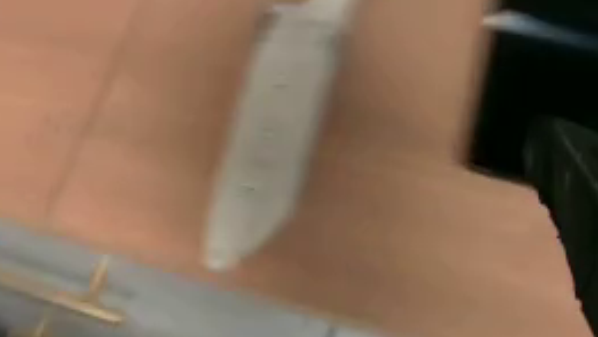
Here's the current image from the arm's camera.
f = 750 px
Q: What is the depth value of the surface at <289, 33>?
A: 40.7 centimeters.
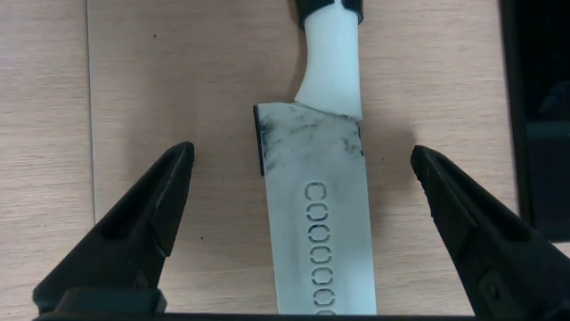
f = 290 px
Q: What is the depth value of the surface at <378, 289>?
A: 12.8 centimeters.
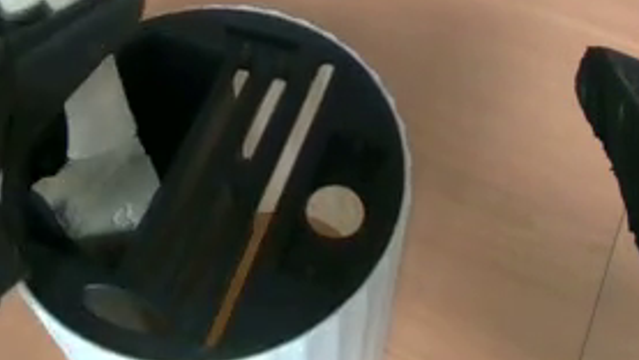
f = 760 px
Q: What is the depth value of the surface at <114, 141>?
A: 27.8 centimeters.
